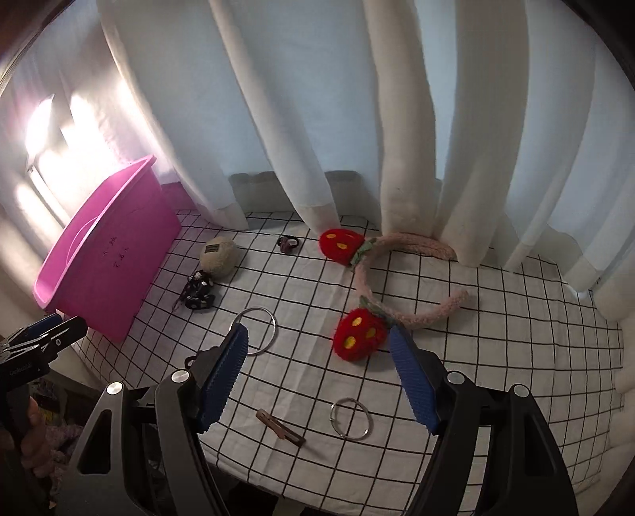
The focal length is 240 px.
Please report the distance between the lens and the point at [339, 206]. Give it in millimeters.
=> Estimated at 416 millimetres.
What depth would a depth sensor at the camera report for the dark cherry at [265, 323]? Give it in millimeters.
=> I can't see the dark cherry here.
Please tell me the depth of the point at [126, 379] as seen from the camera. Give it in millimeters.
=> Somewhere near 303 millimetres.
